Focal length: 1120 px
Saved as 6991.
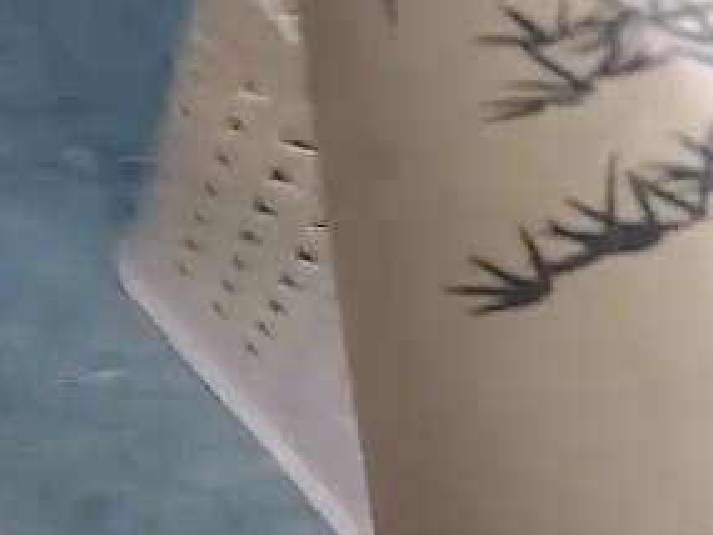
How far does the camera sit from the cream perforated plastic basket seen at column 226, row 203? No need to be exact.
It's roughly 29 cm from the lens.

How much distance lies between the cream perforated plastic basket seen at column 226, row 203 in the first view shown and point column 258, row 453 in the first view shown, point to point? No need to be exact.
Around 10 cm.

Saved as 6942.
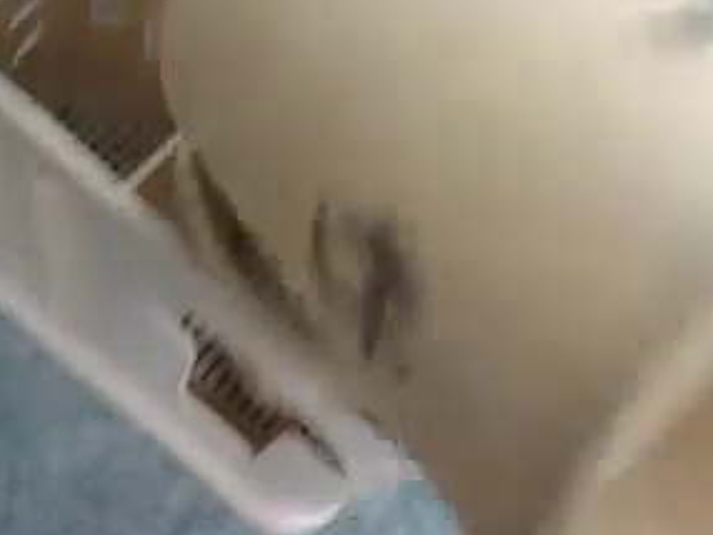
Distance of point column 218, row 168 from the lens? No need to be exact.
That's 15 cm.

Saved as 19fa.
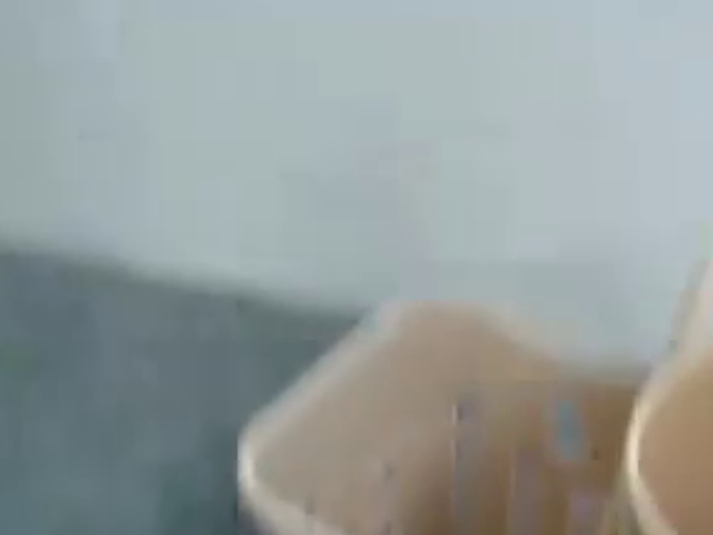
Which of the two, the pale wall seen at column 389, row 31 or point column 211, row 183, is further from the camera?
The more distant is point column 211, row 183.

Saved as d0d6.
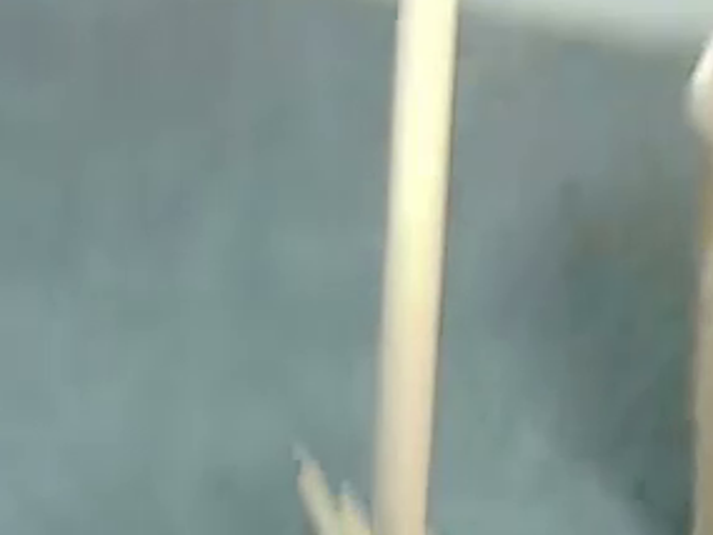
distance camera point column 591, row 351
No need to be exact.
Approximately 35 cm.

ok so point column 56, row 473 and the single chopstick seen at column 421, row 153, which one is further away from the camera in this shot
Point column 56, row 473 is farther.

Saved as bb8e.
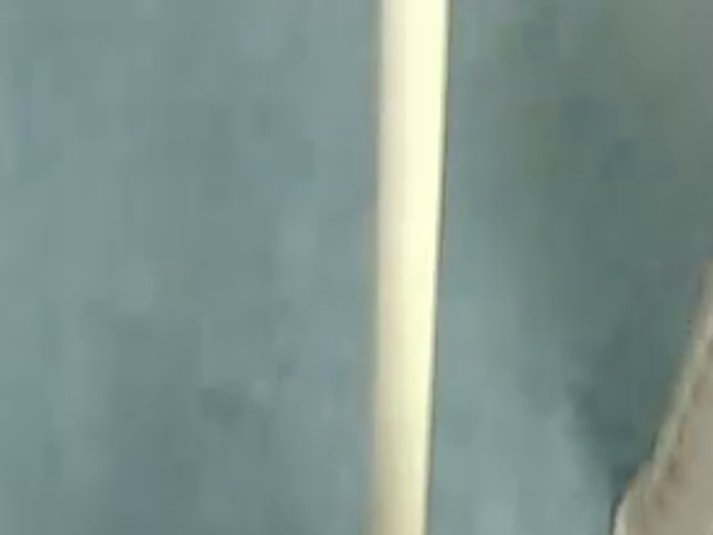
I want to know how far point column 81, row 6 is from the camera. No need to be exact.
It's about 38 cm away.

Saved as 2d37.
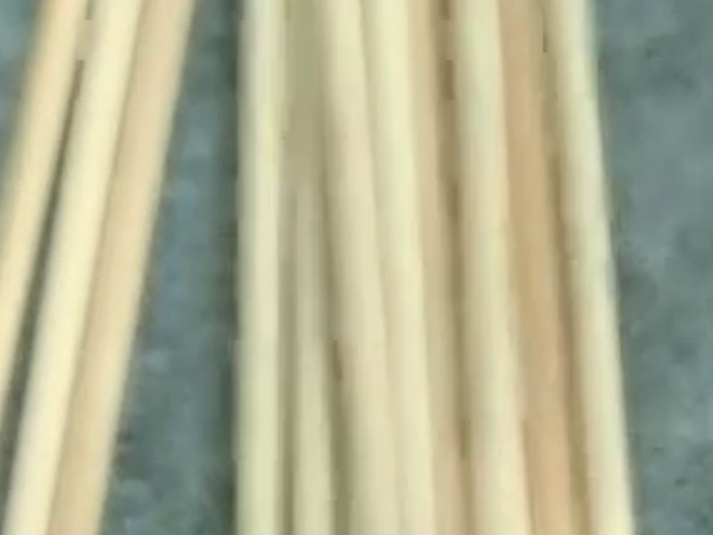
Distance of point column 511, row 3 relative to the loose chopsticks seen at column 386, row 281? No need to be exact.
About 4 cm, straight-line.

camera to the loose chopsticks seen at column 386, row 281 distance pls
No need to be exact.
Roughly 13 cm.

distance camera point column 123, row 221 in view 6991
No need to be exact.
37 cm or so.

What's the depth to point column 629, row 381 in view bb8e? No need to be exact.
Point column 629, row 381 in view bb8e sits about 29 cm away.

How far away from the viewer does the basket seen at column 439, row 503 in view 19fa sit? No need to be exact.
About 28 cm from the camera.

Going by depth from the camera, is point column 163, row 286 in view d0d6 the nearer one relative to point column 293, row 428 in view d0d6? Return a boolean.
False

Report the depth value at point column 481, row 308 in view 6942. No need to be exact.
Point column 481, row 308 in view 6942 sits about 11 cm away.

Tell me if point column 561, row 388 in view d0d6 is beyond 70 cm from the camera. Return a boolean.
False

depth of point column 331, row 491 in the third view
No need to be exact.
24 cm.

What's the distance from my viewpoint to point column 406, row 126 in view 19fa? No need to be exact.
Close to 45 cm.

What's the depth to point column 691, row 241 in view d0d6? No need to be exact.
Estimated at 38 cm.

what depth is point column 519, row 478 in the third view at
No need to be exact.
The depth is 26 cm.

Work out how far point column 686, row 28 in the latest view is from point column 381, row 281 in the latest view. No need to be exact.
Around 5 cm.

